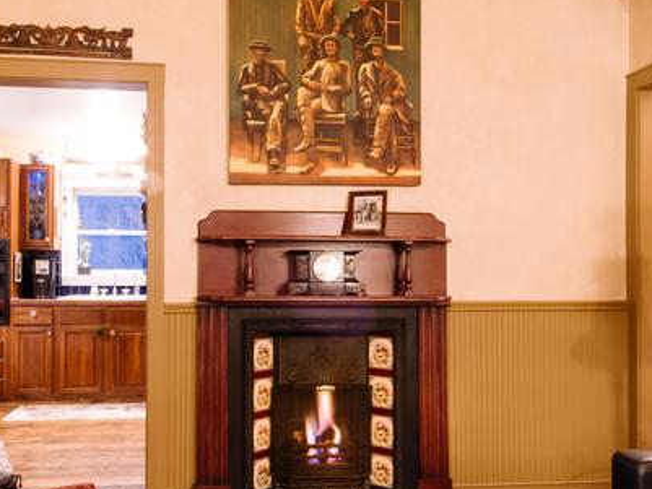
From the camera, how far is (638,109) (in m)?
3.63

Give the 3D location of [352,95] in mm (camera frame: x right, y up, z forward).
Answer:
(129, 772, 3458)

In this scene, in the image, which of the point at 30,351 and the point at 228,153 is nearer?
the point at 228,153

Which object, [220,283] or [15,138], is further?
[15,138]

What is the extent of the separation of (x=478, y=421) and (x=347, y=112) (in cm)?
176

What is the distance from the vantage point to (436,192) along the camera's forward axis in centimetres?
353

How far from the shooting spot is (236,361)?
322 centimetres

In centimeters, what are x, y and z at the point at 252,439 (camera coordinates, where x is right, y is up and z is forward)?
(-36, -96, 321)

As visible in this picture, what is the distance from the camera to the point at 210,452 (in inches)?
124

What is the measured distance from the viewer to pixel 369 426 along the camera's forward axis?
11.1 feet

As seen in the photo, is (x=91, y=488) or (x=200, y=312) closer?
(x=91, y=488)

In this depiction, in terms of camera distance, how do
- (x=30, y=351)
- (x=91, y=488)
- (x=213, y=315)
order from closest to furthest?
(x=91, y=488)
(x=213, y=315)
(x=30, y=351)

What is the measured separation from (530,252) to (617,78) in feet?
3.46

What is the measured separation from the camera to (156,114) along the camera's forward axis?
3262 mm

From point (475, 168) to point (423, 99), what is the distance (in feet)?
1.48

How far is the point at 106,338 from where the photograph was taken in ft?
20.6

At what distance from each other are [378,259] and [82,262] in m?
4.92

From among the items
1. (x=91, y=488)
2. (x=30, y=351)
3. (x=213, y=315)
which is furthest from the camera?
(x=30, y=351)

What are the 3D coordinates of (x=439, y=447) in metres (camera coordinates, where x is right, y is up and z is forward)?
(0.57, -1.03, 3.35)

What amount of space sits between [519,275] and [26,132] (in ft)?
18.3

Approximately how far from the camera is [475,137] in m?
3.58

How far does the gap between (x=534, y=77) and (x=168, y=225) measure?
209 cm

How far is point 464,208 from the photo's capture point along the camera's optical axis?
3.56 meters
